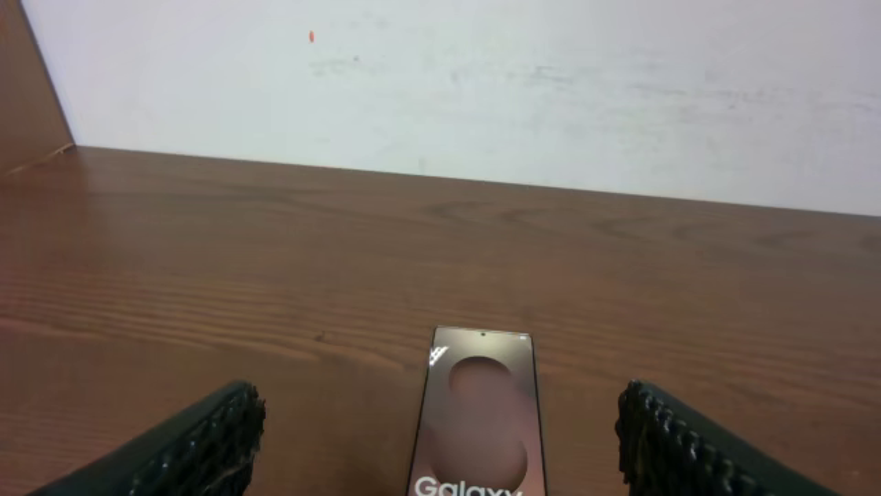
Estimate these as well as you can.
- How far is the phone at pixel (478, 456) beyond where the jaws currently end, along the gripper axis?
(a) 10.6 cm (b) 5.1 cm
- (a)
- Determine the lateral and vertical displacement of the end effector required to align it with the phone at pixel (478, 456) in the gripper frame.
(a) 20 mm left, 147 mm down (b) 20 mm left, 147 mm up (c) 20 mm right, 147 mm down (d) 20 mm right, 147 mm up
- (c)
